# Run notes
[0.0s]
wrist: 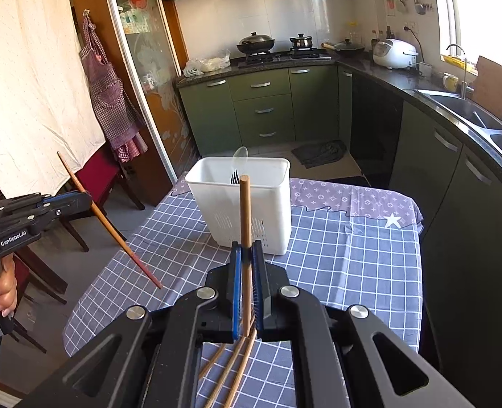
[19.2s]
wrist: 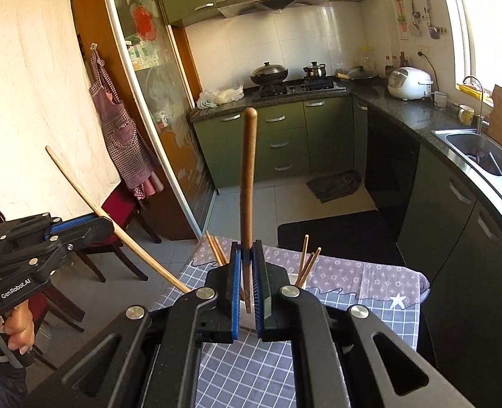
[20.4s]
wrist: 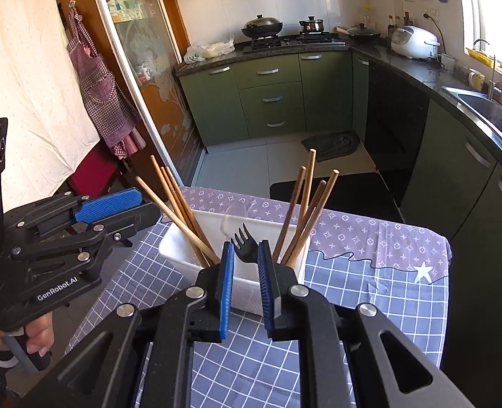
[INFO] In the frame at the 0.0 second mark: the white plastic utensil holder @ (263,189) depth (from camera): 0.268m.
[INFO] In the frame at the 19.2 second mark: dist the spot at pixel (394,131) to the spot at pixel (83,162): 1.608m.
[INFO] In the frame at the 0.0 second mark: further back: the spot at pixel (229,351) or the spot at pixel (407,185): The spot at pixel (407,185).
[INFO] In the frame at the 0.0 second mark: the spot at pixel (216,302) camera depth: 0.078m.
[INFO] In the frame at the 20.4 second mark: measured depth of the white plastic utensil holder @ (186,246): 0.246m.
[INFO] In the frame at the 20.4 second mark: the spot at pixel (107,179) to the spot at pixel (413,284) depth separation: 0.958m.
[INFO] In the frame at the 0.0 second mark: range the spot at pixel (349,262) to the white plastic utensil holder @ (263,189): 0.197m.
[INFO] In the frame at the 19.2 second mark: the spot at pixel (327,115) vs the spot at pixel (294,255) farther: The spot at pixel (327,115).
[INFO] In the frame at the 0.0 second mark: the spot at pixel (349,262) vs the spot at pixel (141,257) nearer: The spot at pixel (349,262).
